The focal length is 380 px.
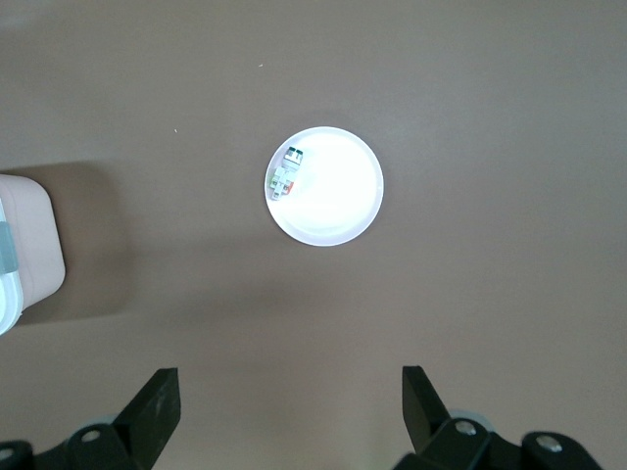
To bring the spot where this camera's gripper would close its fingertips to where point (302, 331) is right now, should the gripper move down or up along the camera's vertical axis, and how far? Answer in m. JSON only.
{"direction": "down", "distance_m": 0.100}

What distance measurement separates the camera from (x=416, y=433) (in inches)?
4.89

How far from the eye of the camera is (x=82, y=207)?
612mm

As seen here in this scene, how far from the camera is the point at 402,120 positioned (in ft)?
1.932

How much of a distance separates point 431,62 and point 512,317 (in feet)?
1.425

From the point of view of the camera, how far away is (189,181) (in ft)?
1.987

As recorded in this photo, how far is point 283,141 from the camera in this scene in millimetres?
596

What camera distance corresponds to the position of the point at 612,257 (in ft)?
2.016

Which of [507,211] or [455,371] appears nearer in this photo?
[507,211]

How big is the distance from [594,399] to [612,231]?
11.56 inches

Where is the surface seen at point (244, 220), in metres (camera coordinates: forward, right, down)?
(0.614, -0.115, -0.025)

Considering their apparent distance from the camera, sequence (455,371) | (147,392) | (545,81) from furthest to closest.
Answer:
(455,371), (545,81), (147,392)

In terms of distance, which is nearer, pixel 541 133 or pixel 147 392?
pixel 147 392

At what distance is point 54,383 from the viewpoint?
656 millimetres

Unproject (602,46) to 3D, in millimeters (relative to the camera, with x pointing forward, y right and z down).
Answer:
(570, 435, -288)

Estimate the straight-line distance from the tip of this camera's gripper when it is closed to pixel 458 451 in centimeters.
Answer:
8.4

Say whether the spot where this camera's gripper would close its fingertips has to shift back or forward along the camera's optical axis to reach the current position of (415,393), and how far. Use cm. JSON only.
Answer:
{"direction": "back", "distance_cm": 3.7}

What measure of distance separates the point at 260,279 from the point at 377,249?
0.653 ft

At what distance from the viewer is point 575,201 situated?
1.978 feet

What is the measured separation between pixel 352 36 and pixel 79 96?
434 mm

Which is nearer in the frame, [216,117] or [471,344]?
[216,117]

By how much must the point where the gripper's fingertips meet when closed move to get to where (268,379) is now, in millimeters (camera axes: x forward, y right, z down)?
(487, -70, 186)

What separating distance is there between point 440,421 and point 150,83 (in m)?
0.629

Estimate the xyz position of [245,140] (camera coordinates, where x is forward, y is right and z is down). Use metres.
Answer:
(0.596, -0.111, -0.151)

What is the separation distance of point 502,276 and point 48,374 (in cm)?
79.3

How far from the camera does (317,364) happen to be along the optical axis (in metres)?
0.647

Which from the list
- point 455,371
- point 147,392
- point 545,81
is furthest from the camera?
point 455,371
